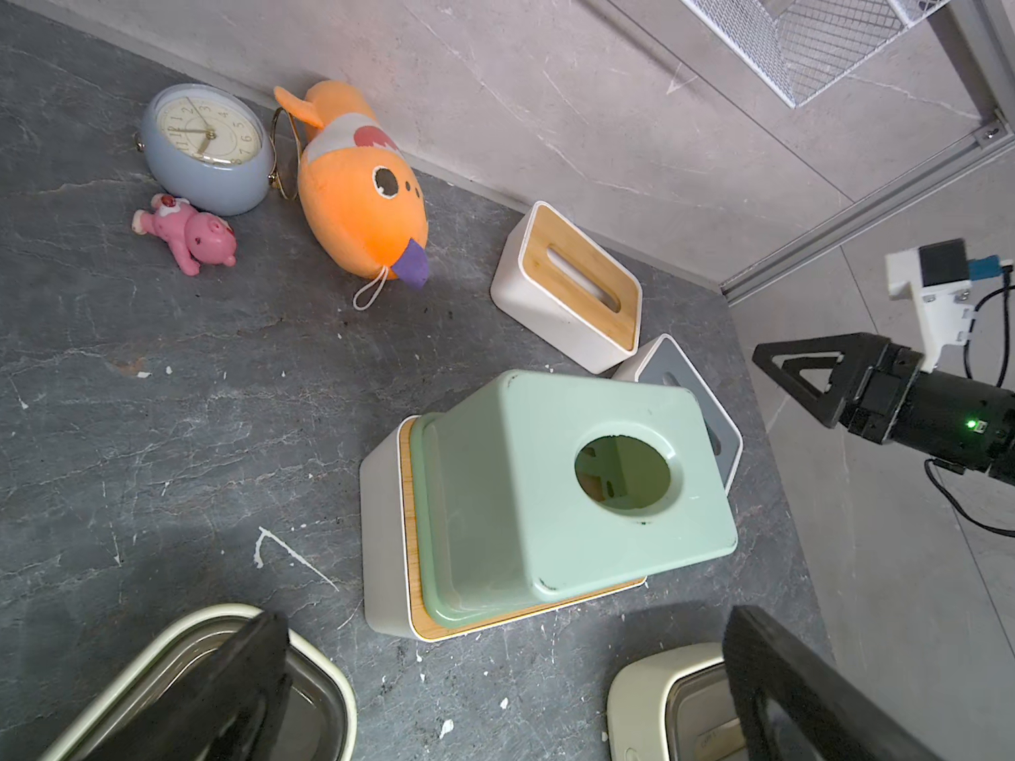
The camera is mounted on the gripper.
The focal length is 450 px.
Q1. How much is the width of the orange fish (mm)? Number only.
A1. 90

Q2. How long do you think the mint green box is (mm)? Number only.
A2. 198

Q3. What's the real length of the orange fish, longest dimension (mm)? Number only.
A3. 177

Q4. Is the pink toy nearer the camera than the mint green box, or is it the reverse?
A4. mint green box

